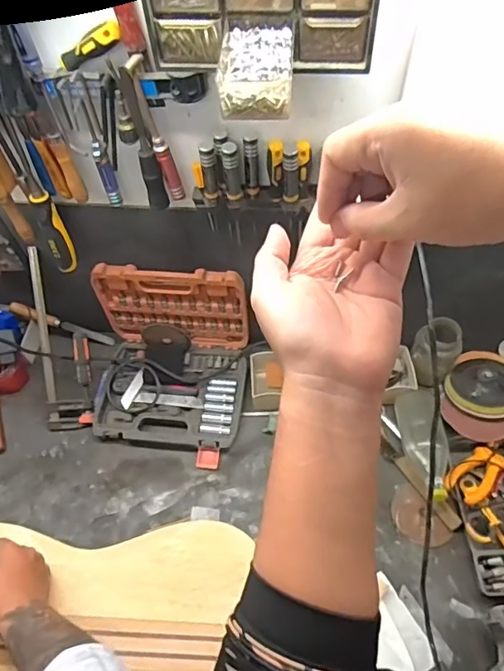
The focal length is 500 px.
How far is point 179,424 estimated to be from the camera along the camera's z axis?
84.5cm

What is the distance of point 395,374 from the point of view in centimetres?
87.5

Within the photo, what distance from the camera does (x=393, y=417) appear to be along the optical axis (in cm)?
83.3

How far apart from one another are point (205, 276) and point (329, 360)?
0.49m

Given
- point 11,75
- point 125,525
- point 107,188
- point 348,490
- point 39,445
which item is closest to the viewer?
point 348,490

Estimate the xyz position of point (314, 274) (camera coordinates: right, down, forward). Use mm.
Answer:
(47, -45, 369)

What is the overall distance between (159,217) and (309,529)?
51.6 centimetres

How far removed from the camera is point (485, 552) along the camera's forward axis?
697 mm

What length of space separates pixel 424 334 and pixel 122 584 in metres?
0.59

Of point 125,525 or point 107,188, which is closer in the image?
point 107,188

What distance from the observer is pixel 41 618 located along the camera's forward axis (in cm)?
52.8

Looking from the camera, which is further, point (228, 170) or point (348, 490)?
point (228, 170)

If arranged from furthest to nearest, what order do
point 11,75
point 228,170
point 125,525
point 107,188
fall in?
1. point 125,525
2. point 107,188
3. point 228,170
4. point 11,75

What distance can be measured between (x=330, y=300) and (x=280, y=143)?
29.8 cm

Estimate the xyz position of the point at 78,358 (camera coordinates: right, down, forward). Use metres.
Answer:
(-0.294, 0.039, 0.839)

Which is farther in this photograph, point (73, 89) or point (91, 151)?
point (91, 151)

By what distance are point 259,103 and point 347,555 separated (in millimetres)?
319

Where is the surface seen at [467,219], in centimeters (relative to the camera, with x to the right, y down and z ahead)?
(11.8, -6.3, 27.1)

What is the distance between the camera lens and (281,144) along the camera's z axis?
57.1 cm

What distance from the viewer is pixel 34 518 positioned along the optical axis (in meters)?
0.79

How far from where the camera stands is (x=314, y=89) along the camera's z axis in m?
0.54

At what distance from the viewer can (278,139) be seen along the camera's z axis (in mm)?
577

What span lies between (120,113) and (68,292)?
458 mm
